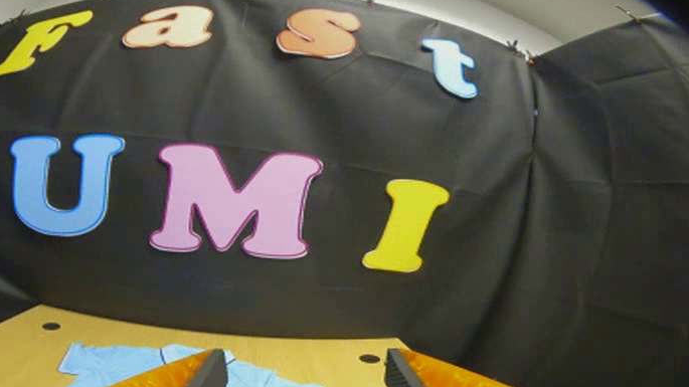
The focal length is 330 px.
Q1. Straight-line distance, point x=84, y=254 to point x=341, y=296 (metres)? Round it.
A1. 0.70

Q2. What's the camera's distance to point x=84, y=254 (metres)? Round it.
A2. 0.61

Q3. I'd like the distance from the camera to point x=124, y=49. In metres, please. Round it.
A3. 0.65

